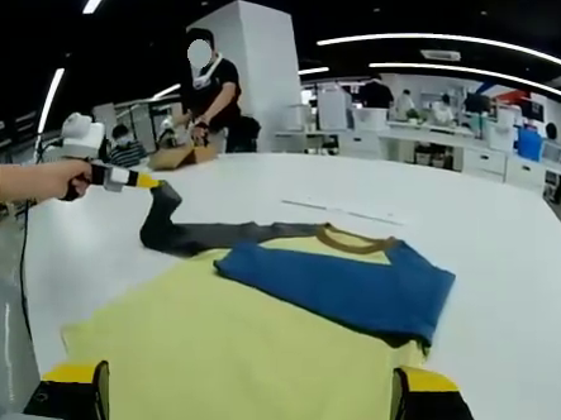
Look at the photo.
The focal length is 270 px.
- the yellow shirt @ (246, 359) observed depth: 0.21 m
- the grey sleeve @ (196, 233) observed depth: 0.49 m
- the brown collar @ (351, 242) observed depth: 0.41 m
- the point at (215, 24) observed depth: 2.64 m
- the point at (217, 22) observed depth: 2.62 m
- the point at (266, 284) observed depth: 0.32 m
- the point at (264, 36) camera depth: 2.73 m
